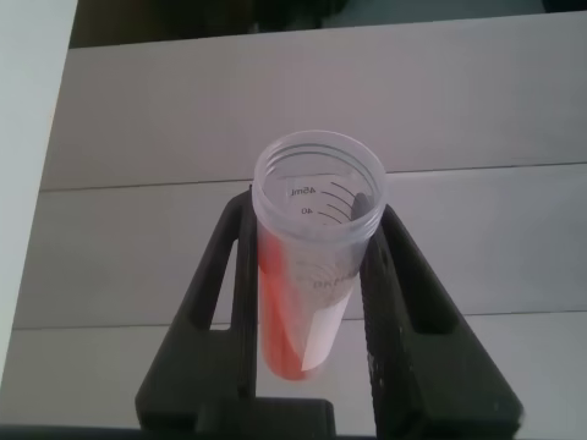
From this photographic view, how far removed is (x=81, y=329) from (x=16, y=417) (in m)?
0.271

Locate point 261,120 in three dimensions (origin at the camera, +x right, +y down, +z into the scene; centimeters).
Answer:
(-9.2, -27.8, 110.8)

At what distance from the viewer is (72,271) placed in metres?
1.029

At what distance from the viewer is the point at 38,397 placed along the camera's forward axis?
77.1cm

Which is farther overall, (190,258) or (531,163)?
(531,163)

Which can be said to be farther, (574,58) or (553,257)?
(574,58)

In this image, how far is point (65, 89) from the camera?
110.6 cm

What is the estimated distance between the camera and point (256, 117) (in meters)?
1.108

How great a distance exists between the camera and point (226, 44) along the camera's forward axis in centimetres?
110.2

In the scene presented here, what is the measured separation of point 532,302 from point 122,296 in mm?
1039

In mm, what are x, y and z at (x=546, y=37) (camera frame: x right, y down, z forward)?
(696, -504, 1128)

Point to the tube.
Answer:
(312, 269)

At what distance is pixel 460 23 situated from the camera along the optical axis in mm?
1117

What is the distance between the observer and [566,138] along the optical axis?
3.701ft

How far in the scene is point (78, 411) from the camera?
740mm

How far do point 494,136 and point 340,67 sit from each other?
466 mm

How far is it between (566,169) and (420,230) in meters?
0.451

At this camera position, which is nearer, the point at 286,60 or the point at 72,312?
the point at 72,312
